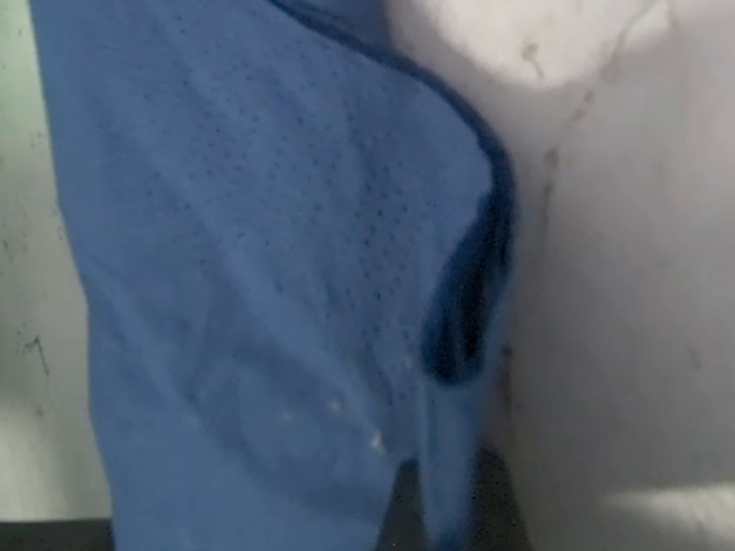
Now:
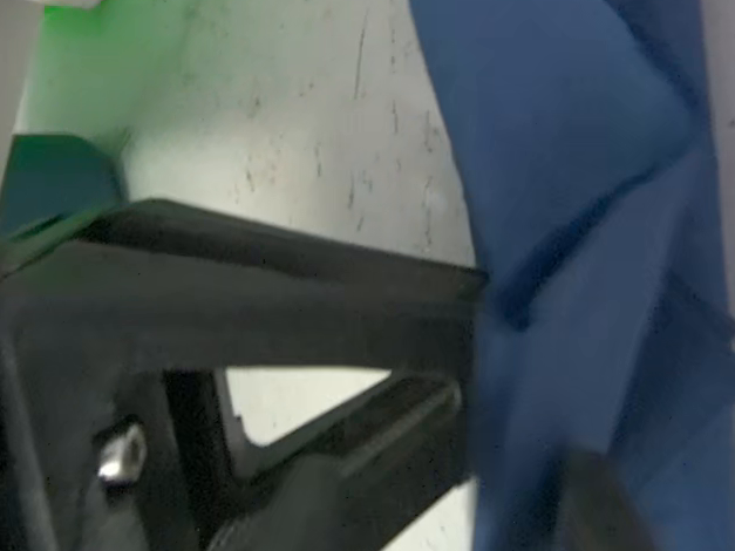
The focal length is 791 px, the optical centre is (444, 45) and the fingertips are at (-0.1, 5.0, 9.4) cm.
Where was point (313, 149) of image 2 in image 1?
[51, 209]
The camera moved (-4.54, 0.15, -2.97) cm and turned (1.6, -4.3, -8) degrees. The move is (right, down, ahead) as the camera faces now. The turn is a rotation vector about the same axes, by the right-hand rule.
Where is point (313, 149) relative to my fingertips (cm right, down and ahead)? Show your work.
In image 1: (51, 209)
Lens distortion: small
With the camera's turn undone = (51, 209) rotated by (-1.6, 4.3, 8) degrees = (101, 175)
Disparity in x = 101 − 313 = -212 px
Pixels from centre = 101 − 444 = -343 px
Depth = (focal length × move right − pixels from centre × move ahead) ÷ disparity = (791 × (-4.54) − (-343) × (-2.97)) ÷ (-212) = (-3591.14 − 1018.71) ÷ (-212) = -4609.85 ÷ (-212) = 21.7 cm
Right of the camera ≈ -3.6 cm
Down from the camera ≈ 2.7 cm
Offset = (right, down, depth) − fingertips = (-3.6, 2.7, 21.7) − (-0.1, 5.0, 9.4) = (-3.5, -2.3, 12.3) cm
Would closing now pinch that exact spot? no
